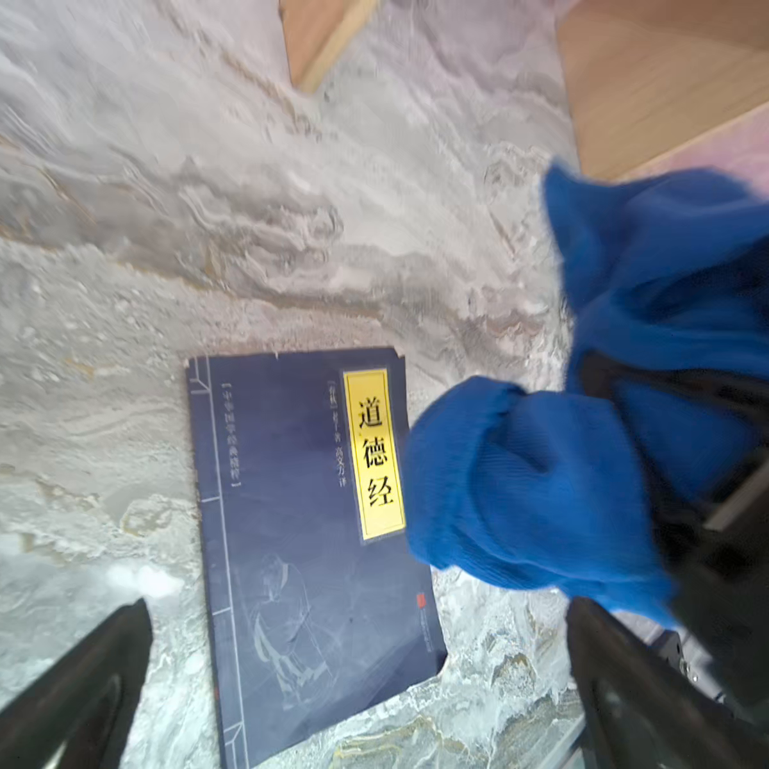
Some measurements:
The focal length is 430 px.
to point at the book at column 327, row 636 how must the gripper move in left right and up down
left 18 mm, then down 142 mm
to point at the cloth at column 711, row 276 how must the gripper move in left right and up down
right 114 mm, then up 53 mm
Camera distance of the cloth at column 711, row 276?
approx. 139 mm
